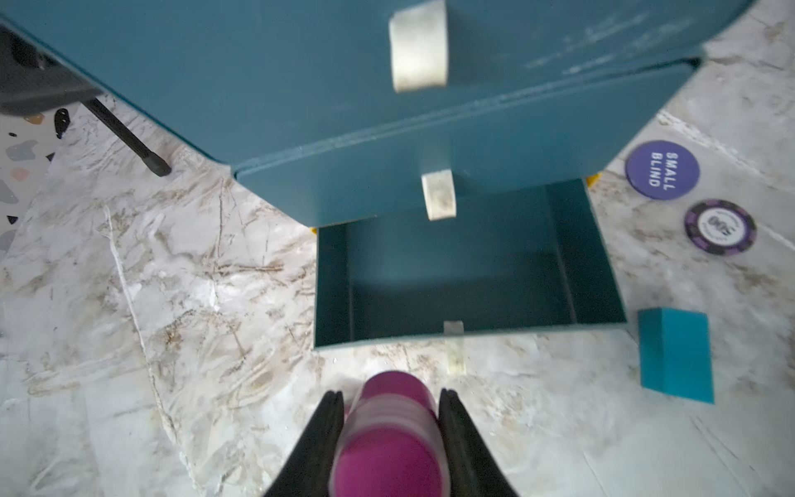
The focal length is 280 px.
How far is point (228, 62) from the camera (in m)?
0.079
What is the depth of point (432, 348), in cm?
23.1
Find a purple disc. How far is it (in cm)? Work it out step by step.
Location: (663, 171)
Endpoints: (662, 140), (662, 199)
Size in the image = 199 - 140 = 59 px
Actual size ~ 4.8 cm
Distance from the camera = focal length * actual size / size in the image = 280 * 4.8 / 59 = 22.8 cm
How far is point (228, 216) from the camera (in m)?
0.315
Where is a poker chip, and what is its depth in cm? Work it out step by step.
Location: (719, 225)
Endpoints: (720, 199), (720, 255)
Size in the image = 255 - 199 = 56 px
Actual size ~ 4.0 cm
Distance from the camera = focal length * actual size / size in the image = 280 * 4.0 / 56 = 20.0 cm
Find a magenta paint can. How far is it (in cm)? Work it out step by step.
Location: (390, 459)
Endpoints: (340, 434), (440, 434)
Size in the image = 440 - 340 = 100 px
Actual size ~ 2.7 cm
Distance from the camera = focal length * actual size / size in the image = 280 * 2.7 / 100 = 7.6 cm
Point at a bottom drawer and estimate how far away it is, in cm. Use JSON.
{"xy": [506, 268], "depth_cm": 23.2}
